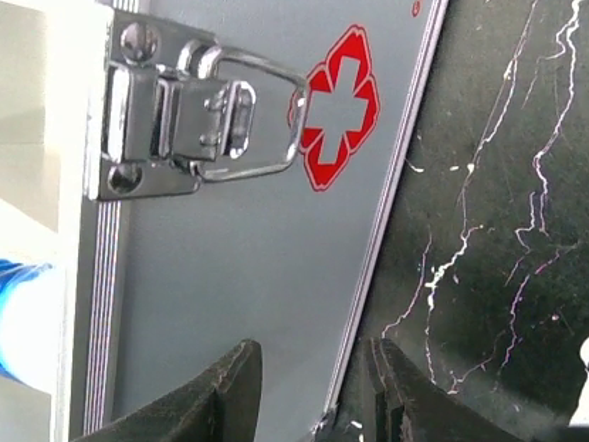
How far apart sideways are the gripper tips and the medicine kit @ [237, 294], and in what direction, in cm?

Probably 1.7 cm to the left.

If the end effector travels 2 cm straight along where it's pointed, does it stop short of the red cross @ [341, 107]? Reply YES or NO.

YES

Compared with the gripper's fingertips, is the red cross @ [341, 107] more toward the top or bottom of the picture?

The red cross @ [341, 107] is nearer the top of the picture than the gripper's fingertips.

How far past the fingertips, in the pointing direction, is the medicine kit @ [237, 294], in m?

0.006 m ahead.

